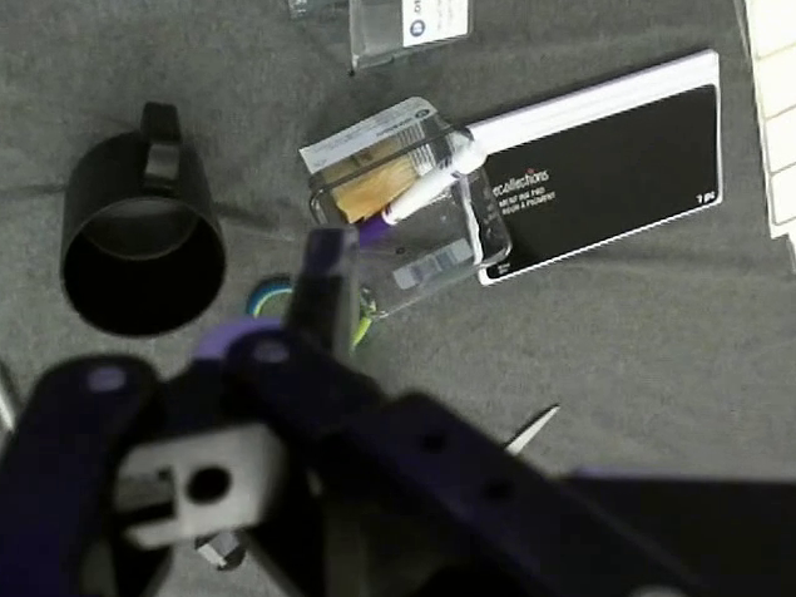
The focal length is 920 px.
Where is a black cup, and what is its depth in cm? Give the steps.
Position in the image: (142, 240)
Endpoints: (110, 139), (161, 332)
Size in pixels = √((161 − 110)² + (332 − 139)²) = 200 px
Real size ≈ 11.6 cm
Depth = focal length × real size / size in pixels = 920 × 11.6 / 200 = 53.4 cm
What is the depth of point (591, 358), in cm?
75.5
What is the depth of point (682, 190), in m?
0.69
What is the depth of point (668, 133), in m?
0.67
